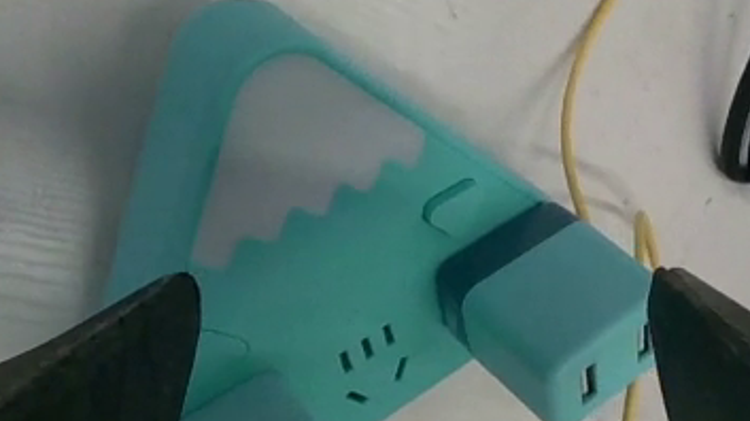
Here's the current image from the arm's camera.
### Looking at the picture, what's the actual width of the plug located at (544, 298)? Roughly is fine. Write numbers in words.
five centimetres

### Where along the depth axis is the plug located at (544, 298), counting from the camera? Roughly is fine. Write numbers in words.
nineteen centimetres

